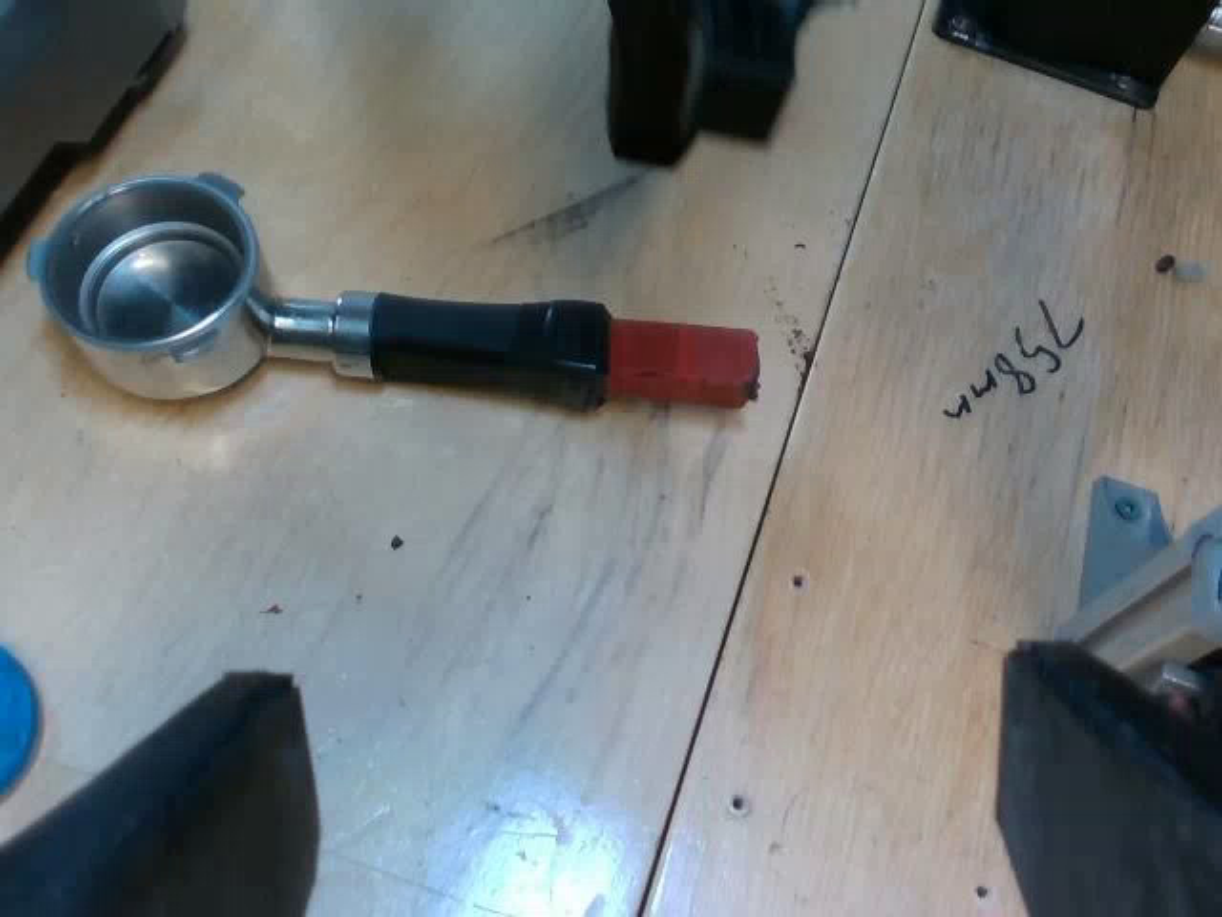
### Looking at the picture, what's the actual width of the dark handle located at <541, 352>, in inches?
That'd be about 1.0 in.

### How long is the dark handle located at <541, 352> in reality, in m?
Roughly 0.070 m at its longest.

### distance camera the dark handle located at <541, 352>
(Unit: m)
0.347 m or so.

